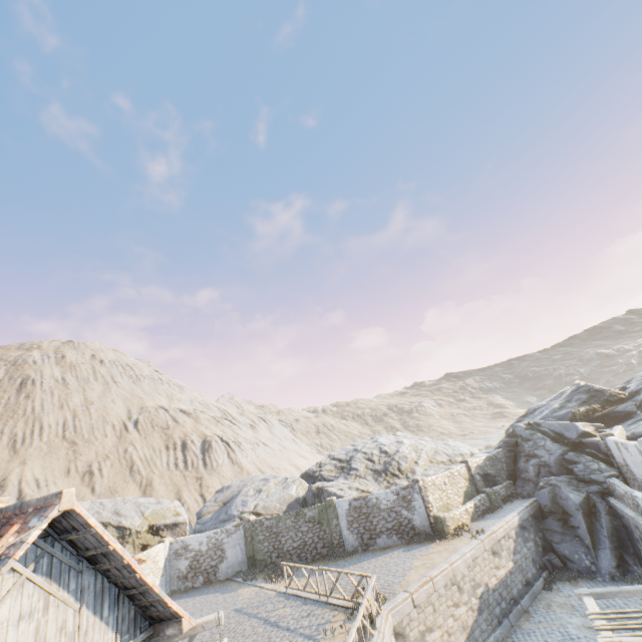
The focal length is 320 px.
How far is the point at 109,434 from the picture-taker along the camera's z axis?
53.0 m

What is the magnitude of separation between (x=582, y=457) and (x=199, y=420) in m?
59.9

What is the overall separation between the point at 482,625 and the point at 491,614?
91 centimetres

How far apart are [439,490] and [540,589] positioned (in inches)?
253

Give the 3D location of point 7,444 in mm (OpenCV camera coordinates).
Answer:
(-44037, 17403, 45094)

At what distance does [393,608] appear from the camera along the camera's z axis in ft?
39.4

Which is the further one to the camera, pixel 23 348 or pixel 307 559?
pixel 23 348

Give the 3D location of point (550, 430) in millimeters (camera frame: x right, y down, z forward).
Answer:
(16847, 8073, 23594)

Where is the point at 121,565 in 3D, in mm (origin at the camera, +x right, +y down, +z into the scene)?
(-3867, 4744, 6234)

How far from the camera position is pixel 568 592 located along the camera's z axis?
1642 centimetres

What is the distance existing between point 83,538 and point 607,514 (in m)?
24.6

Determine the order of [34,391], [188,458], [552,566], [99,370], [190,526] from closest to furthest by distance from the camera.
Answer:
1. [552,566]
2. [190,526]
3. [188,458]
4. [34,391]
5. [99,370]

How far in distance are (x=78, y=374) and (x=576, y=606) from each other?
82.0 meters

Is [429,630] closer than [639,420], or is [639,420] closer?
[429,630]

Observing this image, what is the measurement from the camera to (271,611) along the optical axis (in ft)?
47.7

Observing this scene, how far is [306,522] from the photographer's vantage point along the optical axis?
70.4 ft

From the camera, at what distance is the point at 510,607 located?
15508 millimetres

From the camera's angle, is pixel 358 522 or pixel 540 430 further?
pixel 540 430

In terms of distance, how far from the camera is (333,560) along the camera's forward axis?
19.6m

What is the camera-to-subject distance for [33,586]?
5.40 m

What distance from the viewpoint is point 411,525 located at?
1962 cm

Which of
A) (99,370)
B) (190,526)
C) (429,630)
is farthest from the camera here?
(99,370)

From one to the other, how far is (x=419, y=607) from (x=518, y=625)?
20.8 feet
